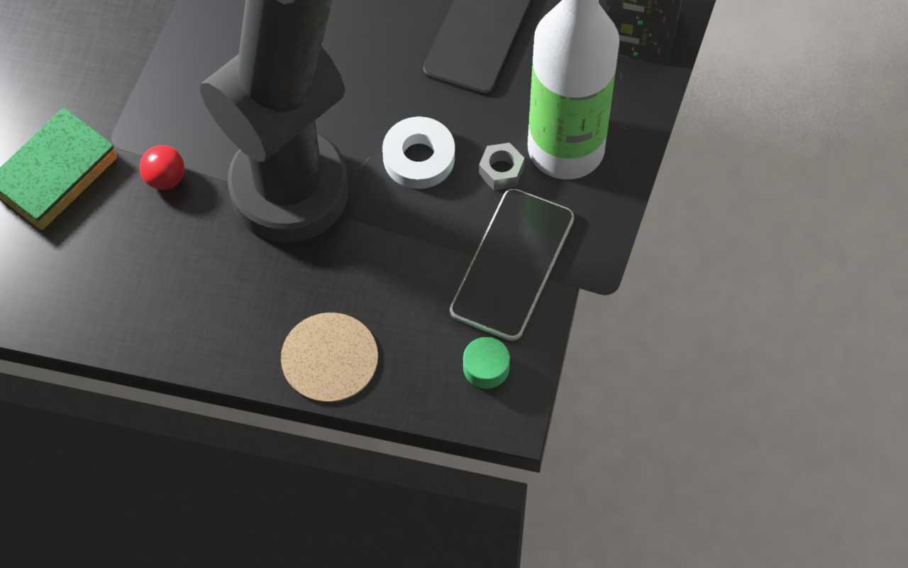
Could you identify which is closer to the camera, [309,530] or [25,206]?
[309,530]

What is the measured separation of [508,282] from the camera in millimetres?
1764

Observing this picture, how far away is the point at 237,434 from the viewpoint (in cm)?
127.0

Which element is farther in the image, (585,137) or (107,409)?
(585,137)

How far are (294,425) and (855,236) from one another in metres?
0.832

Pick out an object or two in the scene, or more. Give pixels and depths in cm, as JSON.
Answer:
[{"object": "cylinder", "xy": [486, 362], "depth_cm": 171.2}, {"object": "sponge", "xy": [54, 168], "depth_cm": 180.1}]

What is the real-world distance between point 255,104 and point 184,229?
0.240 metres

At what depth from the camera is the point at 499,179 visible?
179.9 centimetres

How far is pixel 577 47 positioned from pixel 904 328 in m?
1.101

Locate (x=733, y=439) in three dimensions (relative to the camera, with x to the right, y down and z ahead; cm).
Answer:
(37.3, 20.8, 250.1)

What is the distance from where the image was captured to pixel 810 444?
8.197 feet

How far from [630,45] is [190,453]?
761mm

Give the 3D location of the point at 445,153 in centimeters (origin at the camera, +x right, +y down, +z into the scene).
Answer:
(-0.8, -12.7, 181.4)

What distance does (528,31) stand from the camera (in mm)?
1898

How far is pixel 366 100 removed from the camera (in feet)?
6.111

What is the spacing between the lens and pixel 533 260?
177.3cm

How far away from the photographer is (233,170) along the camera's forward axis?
1.787m

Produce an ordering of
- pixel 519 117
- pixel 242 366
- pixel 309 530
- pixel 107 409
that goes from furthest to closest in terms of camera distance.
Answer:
pixel 519 117 > pixel 242 366 > pixel 309 530 > pixel 107 409
